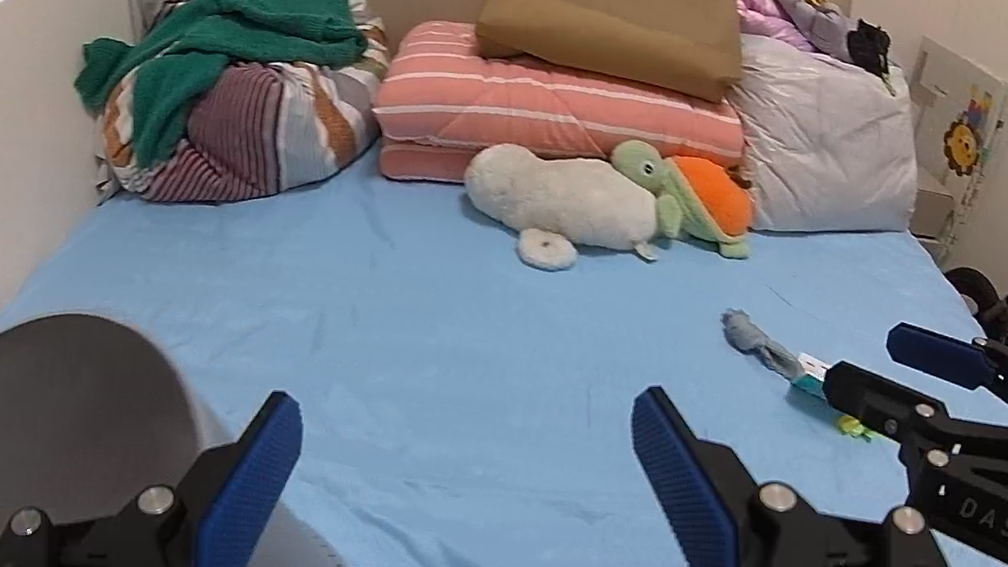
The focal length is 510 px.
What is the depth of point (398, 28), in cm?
109.9
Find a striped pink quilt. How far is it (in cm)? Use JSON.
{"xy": [446, 101], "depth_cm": 74.1}
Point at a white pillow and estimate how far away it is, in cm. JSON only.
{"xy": [830, 141], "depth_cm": 66.9}
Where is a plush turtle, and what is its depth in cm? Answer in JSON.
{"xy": [697, 201], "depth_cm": 68.1}
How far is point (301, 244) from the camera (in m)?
0.725
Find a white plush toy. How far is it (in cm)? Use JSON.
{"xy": [560, 205], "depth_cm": 67.7}
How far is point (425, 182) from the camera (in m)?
0.857
